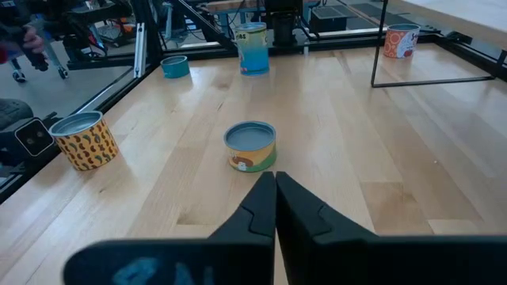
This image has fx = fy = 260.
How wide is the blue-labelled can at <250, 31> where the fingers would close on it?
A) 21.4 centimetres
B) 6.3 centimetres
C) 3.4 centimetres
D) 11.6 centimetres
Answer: B
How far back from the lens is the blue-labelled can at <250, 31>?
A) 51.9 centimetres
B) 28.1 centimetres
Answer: A
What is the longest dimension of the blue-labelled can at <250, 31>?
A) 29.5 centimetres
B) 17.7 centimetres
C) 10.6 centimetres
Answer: C
